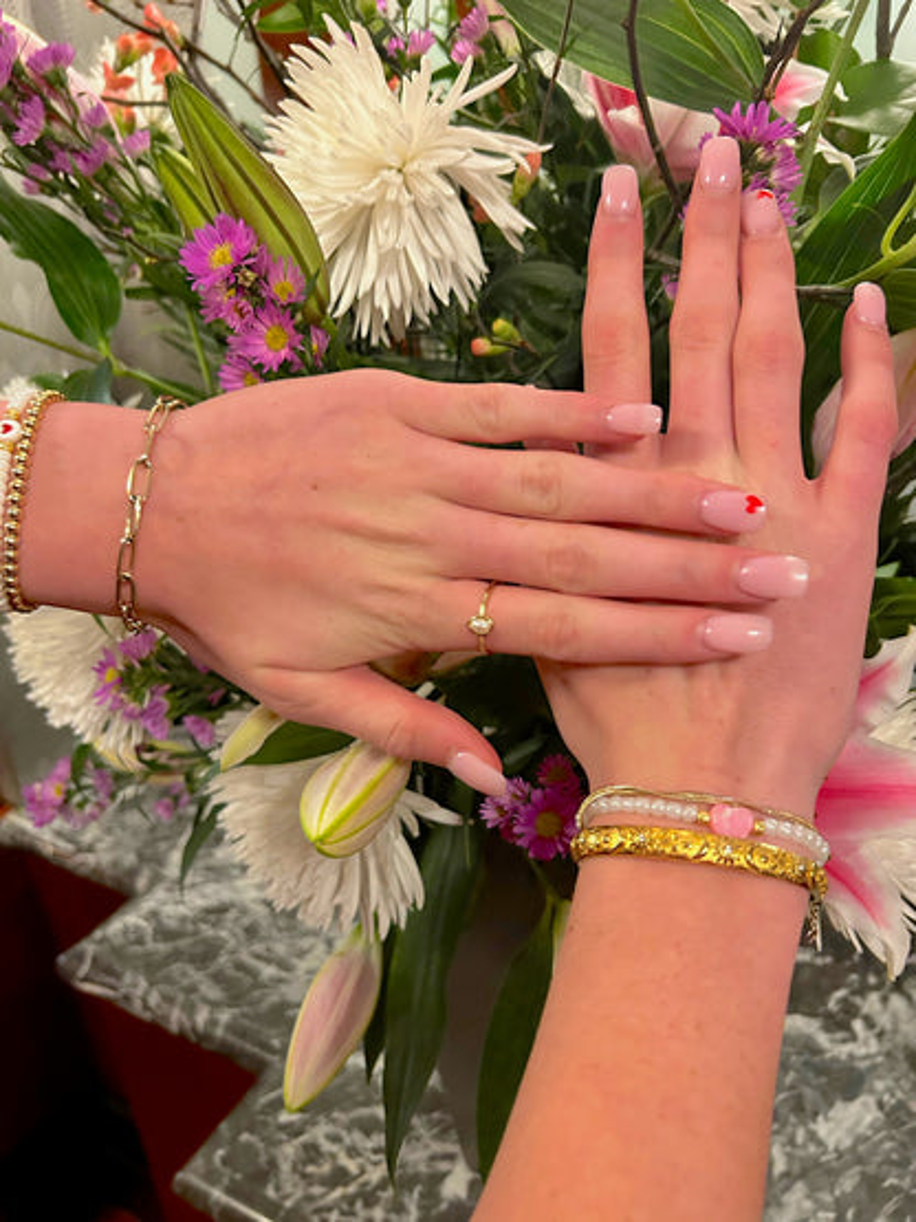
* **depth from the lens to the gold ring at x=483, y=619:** 16.5 inches
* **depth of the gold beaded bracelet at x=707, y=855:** 15.2 inches
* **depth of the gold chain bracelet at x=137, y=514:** 17.6 inches
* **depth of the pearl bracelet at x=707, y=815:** 15.3 inches
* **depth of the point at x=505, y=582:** 16.9 inches
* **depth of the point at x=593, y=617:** 16.2 inches
